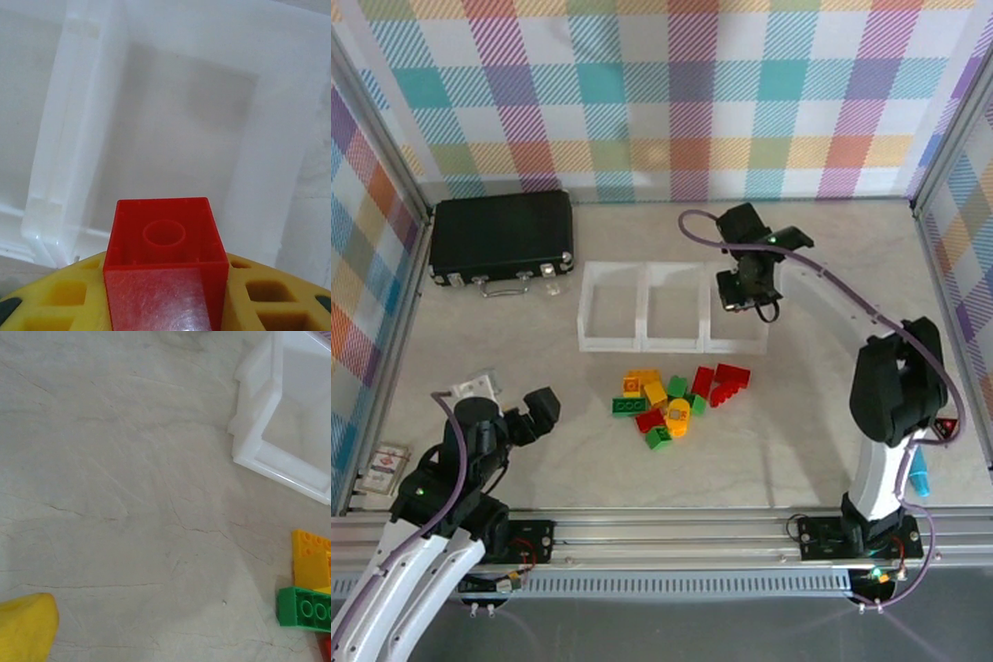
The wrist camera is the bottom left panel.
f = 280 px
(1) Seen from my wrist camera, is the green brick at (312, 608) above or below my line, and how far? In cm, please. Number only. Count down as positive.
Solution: 11.2
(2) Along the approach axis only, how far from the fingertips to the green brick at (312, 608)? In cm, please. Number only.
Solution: 10.4
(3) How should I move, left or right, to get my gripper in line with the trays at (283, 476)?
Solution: right
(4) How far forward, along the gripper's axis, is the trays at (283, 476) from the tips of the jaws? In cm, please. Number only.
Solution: 18.3
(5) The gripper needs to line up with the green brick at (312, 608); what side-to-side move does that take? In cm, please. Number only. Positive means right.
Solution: 10.0
